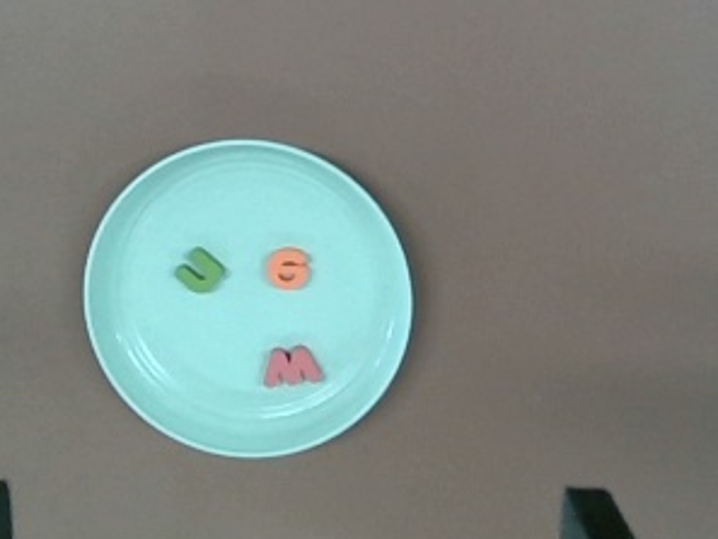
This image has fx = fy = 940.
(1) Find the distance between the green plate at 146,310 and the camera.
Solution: approximately 0.59 meters
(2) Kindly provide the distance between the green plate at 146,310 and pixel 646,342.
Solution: approximately 0.31 meters
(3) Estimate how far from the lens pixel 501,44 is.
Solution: approximately 0.54 meters
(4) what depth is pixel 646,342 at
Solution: approximately 0.58 meters
